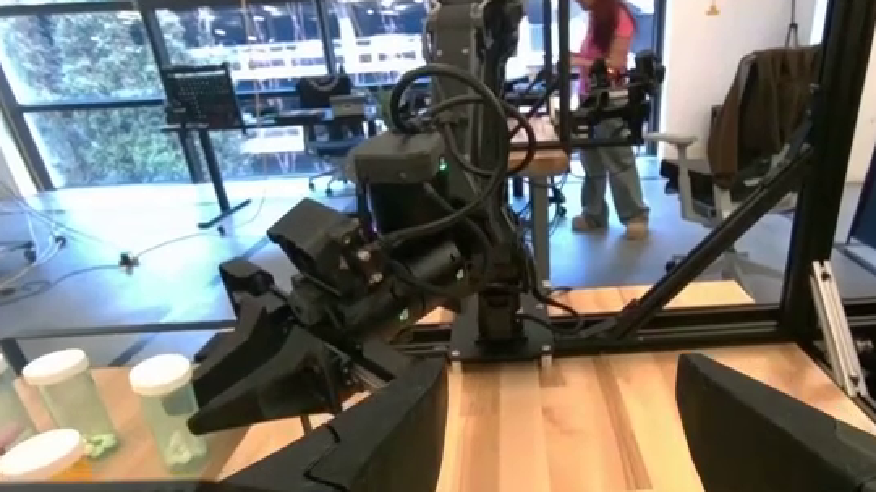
Is the white cap seen at 162,373 located on the left relative to the gripper in this image? Yes.
how far forward along the approach axis is the white cap seen at 162,373 relative to the finger tips 0.143 m.
